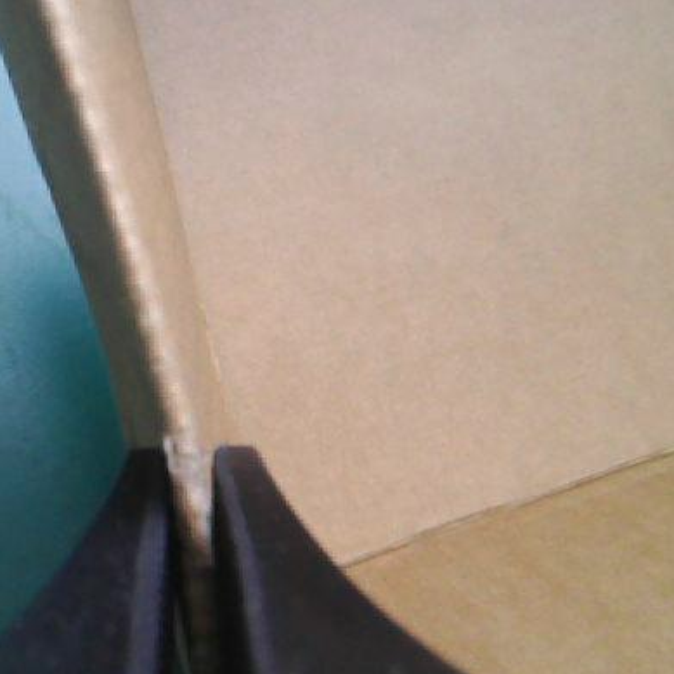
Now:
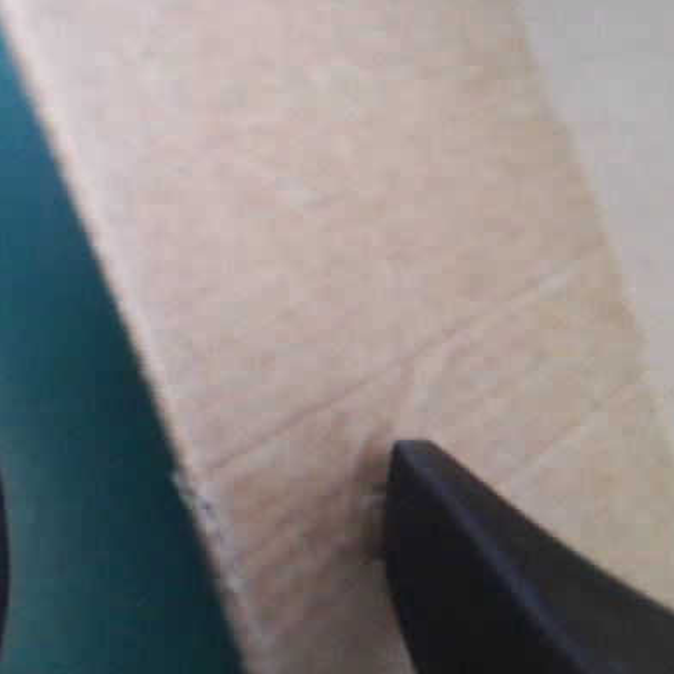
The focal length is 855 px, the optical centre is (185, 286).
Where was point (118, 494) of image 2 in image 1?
[43, 523]
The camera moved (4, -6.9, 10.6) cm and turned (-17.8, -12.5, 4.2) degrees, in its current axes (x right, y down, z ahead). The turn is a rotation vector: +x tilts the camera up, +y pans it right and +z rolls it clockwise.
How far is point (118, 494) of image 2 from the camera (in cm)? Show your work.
Match in image 1: (43, 523)
Lens distortion: small
With the camera's turn undone = (43, 523) rotated by (17.8, 12.5, -4.2) degrees = (241, 252)
Parallax in y = 252 - 494 = -242 px
Pixels from centre = 252 - 286 = -34 px
Depth = (focal length × move down - pixels from centre × move ahead) / parallax = (855 × (-6.9) - (-34) × 10.6) / (-242) = (-5899.5 - (-360.4)) / (-242) = -5539.1 / (-242) = 22.9 cm
